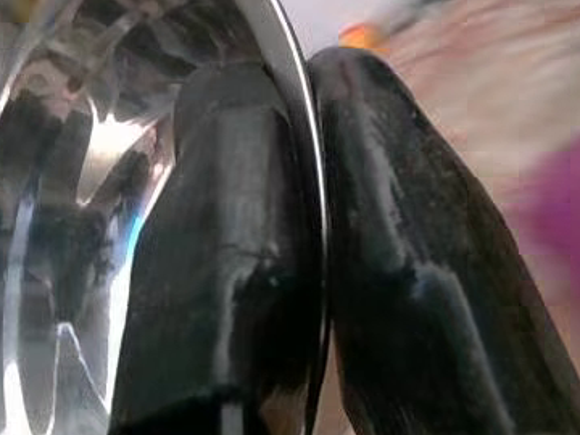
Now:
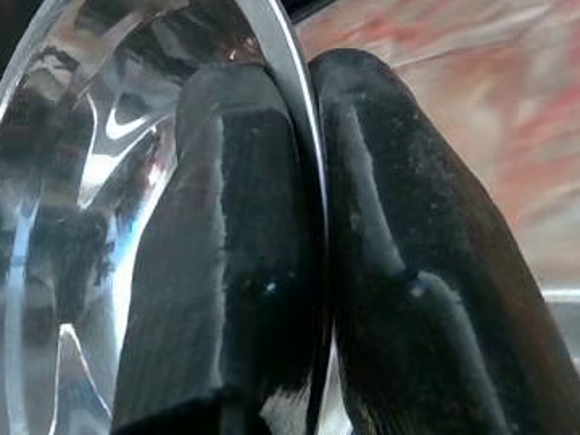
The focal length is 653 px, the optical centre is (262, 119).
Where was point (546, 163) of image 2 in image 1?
out of view
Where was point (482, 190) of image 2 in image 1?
on the gripper
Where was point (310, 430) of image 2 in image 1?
on the gripper
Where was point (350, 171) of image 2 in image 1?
on the gripper
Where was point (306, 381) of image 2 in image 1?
on the gripper
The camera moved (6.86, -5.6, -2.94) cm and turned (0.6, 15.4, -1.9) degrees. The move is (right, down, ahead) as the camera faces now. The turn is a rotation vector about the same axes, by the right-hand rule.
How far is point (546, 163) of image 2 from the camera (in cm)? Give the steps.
In image 1: out of view, so can't triangulate
Depth ≈ 33.9 cm
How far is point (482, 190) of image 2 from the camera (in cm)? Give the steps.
In image 1: it moves with the camera, so can't triangulate
Depth ≈ 7.0 cm
